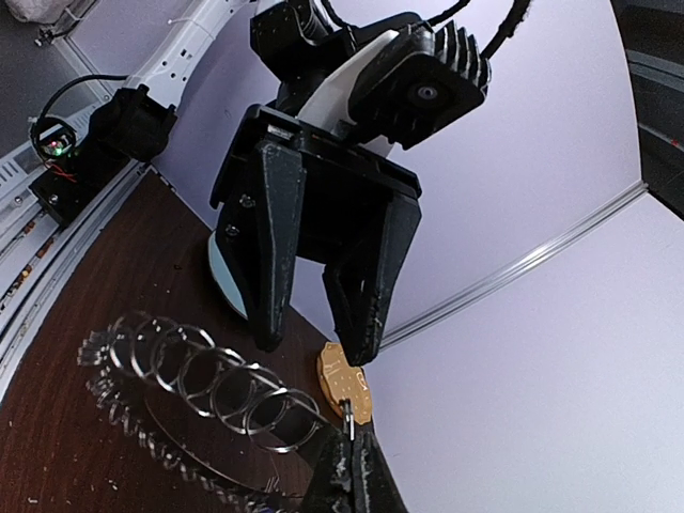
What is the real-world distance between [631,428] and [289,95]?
29.68 inches

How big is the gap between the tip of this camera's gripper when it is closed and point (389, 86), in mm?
117

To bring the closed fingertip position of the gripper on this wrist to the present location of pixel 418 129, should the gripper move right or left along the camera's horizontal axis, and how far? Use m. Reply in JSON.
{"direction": "right", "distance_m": 0.027}

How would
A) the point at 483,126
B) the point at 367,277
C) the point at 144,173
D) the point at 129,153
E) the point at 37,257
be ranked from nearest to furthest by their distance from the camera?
the point at 367,277, the point at 37,257, the point at 129,153, the point at 144,173, the point at 483,126

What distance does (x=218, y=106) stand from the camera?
571 mm

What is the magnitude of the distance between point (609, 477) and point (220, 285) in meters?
0.760

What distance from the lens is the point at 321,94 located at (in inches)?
6.25

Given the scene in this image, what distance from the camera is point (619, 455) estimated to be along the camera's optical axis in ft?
1.495

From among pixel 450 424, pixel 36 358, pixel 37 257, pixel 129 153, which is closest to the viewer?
pixel 36 358

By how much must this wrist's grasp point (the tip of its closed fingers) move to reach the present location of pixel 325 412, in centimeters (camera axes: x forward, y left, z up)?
(54.9, 4.1, -24.4)

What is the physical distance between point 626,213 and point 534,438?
641 mm

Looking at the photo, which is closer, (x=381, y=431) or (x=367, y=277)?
(x=367, y=277)

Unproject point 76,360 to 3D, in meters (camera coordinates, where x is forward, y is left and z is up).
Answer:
(0.274, 0.262, -0.104)

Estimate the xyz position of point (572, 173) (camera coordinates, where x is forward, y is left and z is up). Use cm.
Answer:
(72.9, -53.3, 18.8)

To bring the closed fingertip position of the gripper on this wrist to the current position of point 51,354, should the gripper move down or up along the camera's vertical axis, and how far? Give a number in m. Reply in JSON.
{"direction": "down", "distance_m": 0.039}

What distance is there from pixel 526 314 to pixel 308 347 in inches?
20.11

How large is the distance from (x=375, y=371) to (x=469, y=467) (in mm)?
365

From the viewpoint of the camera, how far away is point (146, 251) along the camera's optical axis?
1.476 ft

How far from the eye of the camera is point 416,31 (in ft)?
0.341

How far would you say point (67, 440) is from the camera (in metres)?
0.221

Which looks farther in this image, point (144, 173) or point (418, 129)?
point (144, 173)

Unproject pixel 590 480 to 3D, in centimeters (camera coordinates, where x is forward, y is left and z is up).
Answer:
(45.9, -43.8, -40.7)

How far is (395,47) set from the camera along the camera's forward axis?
0.112 metres

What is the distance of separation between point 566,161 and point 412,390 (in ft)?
2.127

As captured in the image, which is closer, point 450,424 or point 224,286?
point 224,286

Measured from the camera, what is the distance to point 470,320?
864 millimetres

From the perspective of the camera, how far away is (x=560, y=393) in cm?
61.0
